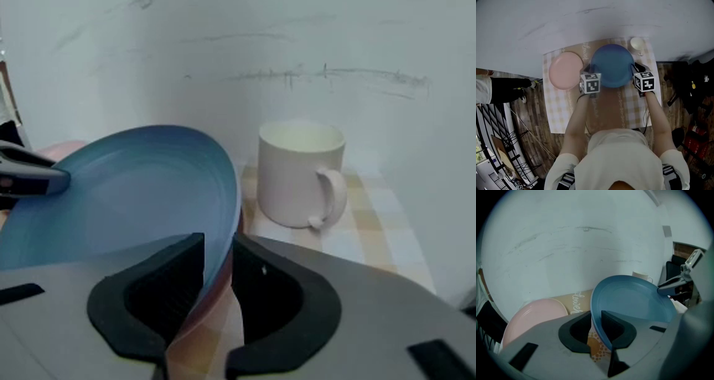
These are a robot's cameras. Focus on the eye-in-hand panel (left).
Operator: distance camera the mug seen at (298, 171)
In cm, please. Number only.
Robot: 15
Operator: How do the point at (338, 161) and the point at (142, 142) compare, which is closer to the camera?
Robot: point at (338, 161)
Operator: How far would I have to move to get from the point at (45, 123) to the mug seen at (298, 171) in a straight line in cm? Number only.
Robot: 84
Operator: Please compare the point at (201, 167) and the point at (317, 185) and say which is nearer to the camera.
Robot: point at (317, 185)
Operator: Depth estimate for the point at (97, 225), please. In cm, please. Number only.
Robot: 16
